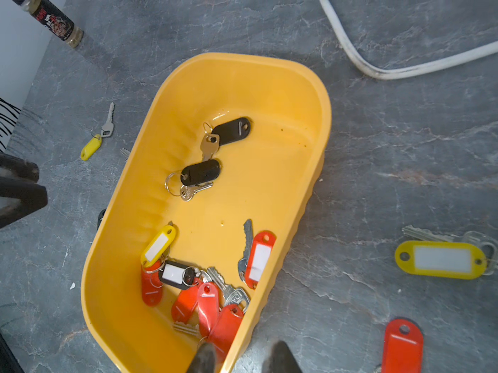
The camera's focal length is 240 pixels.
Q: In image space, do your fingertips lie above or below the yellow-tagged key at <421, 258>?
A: below
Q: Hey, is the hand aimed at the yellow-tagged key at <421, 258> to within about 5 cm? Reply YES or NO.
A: NO
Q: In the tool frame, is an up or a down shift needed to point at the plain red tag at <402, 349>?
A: down
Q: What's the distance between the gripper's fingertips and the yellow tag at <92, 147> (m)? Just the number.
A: 0.375
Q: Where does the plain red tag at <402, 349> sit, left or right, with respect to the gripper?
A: right
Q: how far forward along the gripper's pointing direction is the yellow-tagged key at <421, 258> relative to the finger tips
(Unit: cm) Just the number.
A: 7.3
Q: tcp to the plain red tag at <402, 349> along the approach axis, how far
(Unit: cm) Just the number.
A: 4.3
